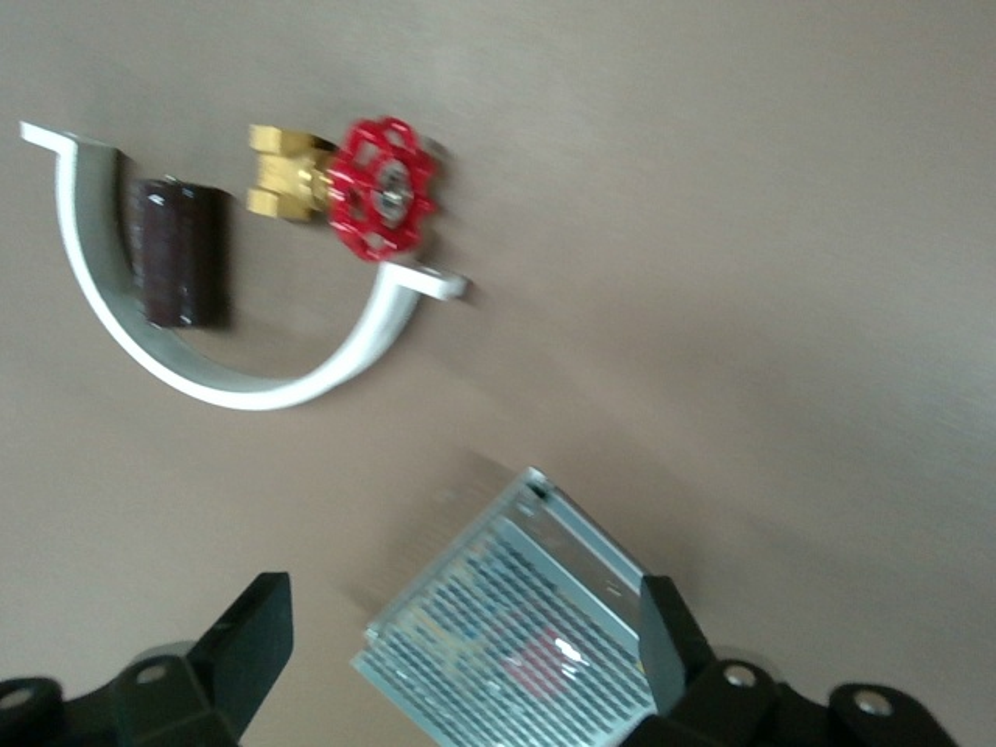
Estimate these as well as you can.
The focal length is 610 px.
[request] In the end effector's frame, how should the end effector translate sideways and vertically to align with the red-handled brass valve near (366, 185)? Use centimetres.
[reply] left by 3.6 cm, up by 12.5 cm
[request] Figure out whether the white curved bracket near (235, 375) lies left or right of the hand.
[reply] left
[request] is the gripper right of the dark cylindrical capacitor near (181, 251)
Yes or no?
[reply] yes
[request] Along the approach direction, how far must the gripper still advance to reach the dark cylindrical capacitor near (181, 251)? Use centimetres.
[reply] 10.0 cm
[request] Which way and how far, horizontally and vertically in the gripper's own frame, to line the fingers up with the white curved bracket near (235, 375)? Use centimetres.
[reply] left by 11.7 cm, up by 5.3 cm
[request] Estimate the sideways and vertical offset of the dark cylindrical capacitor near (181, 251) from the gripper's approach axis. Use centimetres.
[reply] left by 12.7 cm, up by 10.9 cm
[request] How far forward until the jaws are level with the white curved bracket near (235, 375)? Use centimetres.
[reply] 12.6 cm
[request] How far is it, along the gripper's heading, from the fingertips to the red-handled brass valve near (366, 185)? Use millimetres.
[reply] 53 mm
